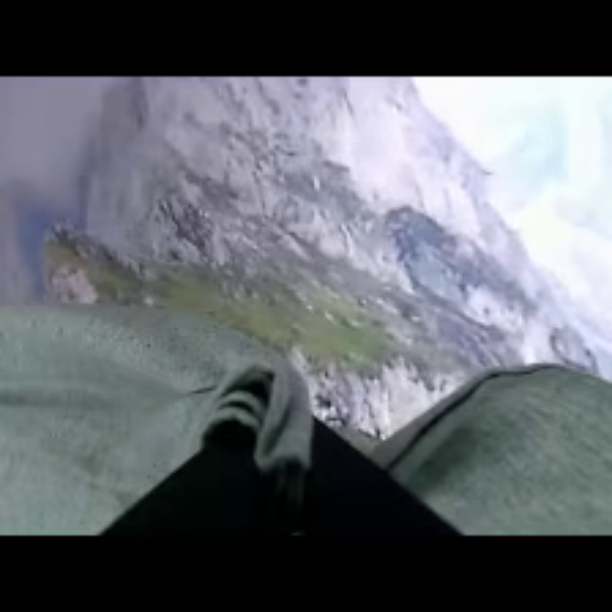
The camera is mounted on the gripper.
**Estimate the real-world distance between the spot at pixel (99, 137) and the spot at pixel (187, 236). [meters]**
about 0.082 m

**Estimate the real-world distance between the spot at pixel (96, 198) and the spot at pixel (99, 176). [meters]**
about 0.012 m

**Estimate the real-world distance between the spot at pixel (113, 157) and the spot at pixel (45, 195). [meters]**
about 0.053 m

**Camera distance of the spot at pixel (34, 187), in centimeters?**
about 36.8 cm

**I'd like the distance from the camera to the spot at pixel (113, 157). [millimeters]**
about 344 mm

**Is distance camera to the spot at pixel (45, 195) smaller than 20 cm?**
no

